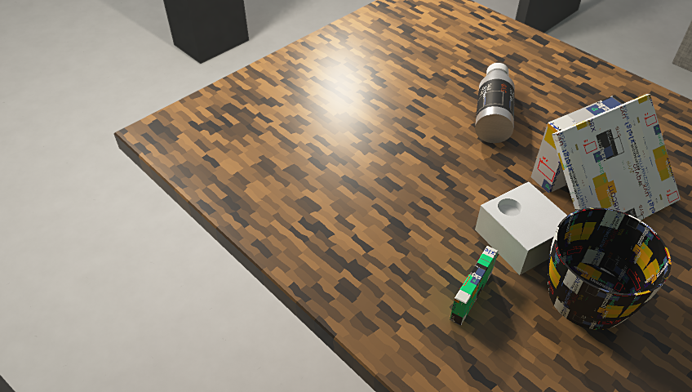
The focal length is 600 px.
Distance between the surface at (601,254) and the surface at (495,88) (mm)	260
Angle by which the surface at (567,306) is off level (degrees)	78
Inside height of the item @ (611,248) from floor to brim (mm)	72
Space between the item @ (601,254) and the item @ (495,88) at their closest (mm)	184
